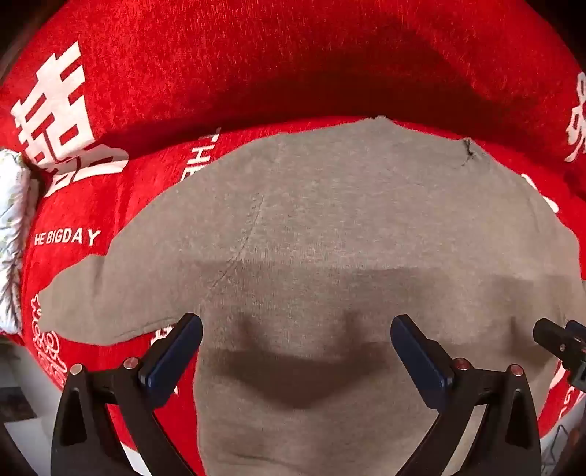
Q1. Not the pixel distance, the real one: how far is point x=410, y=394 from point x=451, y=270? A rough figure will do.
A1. 10 cm

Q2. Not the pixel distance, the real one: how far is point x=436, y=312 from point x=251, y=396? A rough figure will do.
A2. 15 cm

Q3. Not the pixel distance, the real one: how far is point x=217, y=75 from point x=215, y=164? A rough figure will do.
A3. 10 cm

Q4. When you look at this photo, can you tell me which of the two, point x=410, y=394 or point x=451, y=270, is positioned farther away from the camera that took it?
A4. Point x=451, y=270

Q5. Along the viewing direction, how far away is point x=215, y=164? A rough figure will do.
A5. 21 cm

